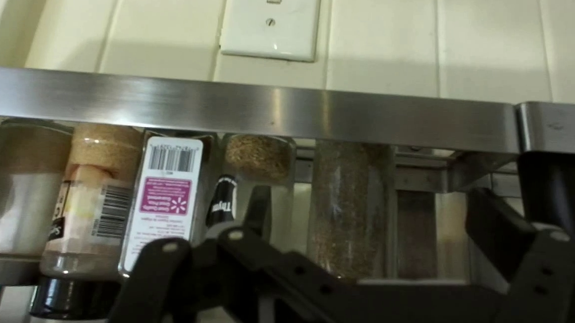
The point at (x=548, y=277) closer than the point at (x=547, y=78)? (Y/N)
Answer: Y
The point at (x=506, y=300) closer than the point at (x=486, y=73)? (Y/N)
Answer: Y
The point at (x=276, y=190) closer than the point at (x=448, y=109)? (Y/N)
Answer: N
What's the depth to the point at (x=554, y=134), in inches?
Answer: 6.4 inches
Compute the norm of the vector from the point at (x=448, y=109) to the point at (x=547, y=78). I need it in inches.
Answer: 6.2 inches
